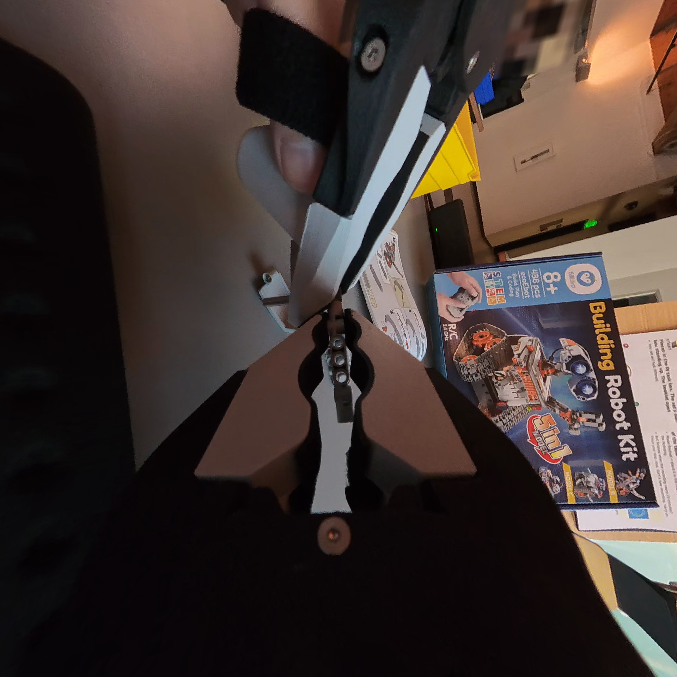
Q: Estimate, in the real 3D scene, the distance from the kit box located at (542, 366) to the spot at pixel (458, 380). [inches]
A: 4.2
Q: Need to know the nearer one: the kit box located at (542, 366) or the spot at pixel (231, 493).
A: spot at pixel (231, 493)
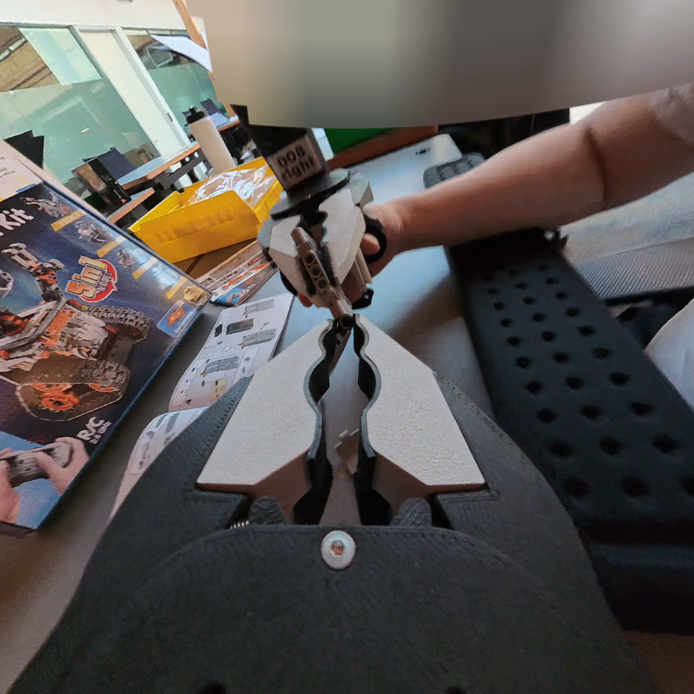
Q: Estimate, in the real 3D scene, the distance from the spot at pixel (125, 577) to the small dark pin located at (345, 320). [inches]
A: 4.5
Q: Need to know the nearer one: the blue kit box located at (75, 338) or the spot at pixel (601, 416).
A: spot at pixel (601, 416)
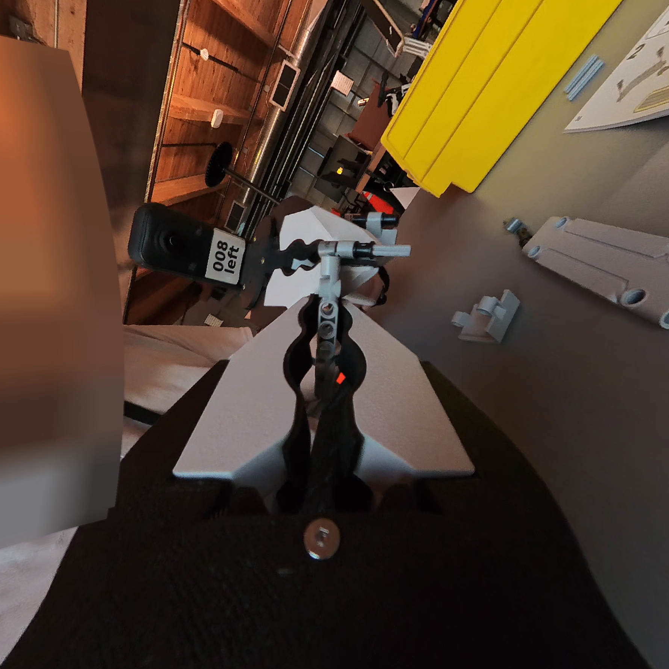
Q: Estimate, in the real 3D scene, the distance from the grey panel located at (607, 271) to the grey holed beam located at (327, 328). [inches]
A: 4.2
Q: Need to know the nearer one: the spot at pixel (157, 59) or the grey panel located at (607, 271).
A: grey panel located at (607, 271)
